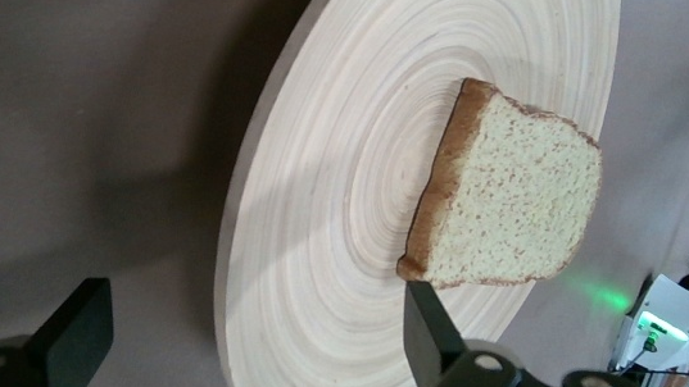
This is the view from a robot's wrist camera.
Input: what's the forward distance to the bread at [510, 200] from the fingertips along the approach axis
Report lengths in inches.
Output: 5.1 in from the fingertips.
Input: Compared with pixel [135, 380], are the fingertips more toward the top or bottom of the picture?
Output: The fingertips are closer to the top edge than pixel [135, 380].
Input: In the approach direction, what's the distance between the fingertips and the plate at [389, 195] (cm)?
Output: Something like 9.7 cm.
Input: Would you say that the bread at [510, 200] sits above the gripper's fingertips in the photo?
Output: Yes.
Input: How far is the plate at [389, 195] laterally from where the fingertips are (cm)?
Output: My estimate is 6.3 cm right.
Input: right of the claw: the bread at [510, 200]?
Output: Yes.
